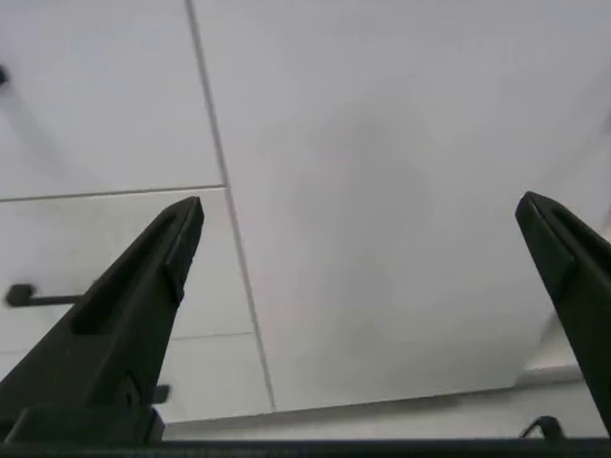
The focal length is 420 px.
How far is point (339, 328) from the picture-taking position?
0.490m

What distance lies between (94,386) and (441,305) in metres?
0.459

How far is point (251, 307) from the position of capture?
461 millimetres

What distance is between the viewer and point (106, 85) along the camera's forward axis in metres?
0.307

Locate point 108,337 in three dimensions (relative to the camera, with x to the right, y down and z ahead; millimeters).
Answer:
(-36, 20, 79)

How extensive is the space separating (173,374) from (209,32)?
42.2 cm

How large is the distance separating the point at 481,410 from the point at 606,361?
729 mm

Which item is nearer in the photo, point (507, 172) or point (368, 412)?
point (507, 172)

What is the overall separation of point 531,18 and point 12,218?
0.457 m

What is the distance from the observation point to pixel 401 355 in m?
0.539

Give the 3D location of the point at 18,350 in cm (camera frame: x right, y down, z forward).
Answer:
(-34.4, 14.6, 51.4)

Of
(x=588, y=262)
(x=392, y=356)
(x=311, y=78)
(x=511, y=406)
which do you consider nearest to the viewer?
(x=588, y=262)

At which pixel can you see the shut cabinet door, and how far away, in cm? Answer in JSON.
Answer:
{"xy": [399, 191], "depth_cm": 37.0}

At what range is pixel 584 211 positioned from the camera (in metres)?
0.403

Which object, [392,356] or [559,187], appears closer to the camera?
[559,187]

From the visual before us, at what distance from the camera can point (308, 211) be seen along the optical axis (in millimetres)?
378

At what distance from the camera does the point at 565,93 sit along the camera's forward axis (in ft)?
1.048

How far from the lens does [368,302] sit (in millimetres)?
464
